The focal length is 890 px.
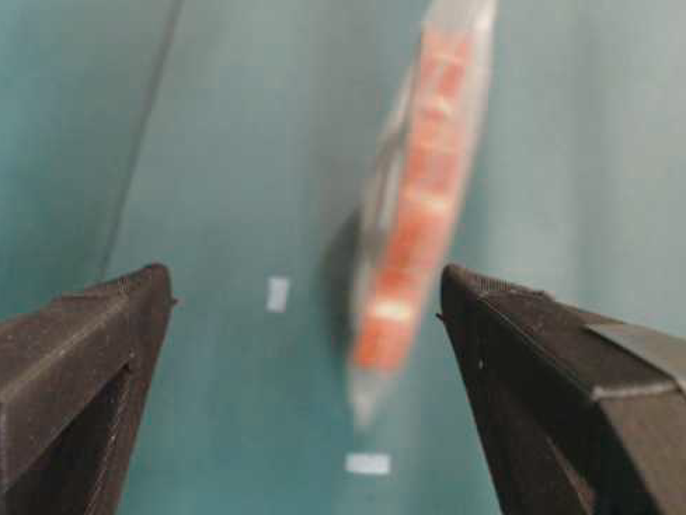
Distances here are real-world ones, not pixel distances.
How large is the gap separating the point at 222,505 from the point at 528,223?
7.41 inches

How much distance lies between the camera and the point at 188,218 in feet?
1.354

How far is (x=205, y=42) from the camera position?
19.08 inches

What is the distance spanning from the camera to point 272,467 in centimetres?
34.3

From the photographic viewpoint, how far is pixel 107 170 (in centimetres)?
42.9

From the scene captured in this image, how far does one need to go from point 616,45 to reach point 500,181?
12.6 centimetres

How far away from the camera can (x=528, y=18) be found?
1.649 feet

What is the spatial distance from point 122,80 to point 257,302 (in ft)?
0.519

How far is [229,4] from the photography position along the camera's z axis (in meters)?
0.504

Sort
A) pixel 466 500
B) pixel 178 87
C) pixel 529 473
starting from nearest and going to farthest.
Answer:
pixel 529 473, pixel 466 500, pixel 178 87

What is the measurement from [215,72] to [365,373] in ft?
0.639

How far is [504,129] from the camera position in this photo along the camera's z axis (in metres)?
0.451

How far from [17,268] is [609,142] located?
290 millimetres

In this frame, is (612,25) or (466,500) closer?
(466,500)

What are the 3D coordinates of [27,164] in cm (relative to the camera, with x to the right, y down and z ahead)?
(-15.3, -4.5, 43.1)

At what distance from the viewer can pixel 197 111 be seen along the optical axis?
1.488ft

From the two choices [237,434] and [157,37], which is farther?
[157,37]

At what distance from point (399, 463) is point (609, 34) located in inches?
11.20

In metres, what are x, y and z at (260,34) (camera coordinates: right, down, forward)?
(-0.046, -0.123, 0.489)

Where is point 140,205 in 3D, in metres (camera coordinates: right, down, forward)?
(-0.094, -0.024, 0.416)

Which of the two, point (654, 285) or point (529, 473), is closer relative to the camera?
point (529, 473)

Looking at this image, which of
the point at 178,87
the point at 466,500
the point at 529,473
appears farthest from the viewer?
the point at 178,87

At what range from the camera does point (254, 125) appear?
448mm
